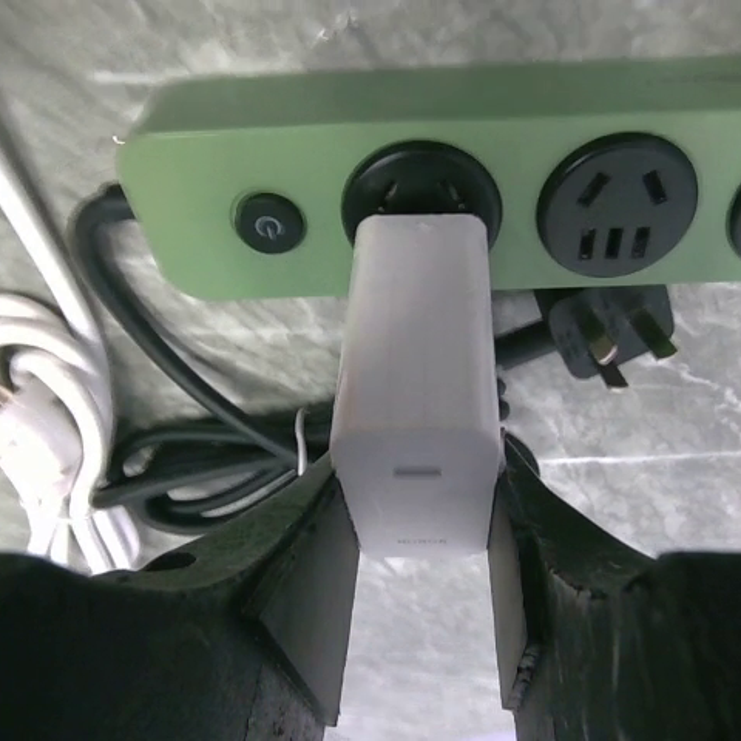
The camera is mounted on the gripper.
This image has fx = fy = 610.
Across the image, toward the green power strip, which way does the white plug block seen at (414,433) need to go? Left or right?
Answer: left
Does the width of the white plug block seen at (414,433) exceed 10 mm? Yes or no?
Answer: yes
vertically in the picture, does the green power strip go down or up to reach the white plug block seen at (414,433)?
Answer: down
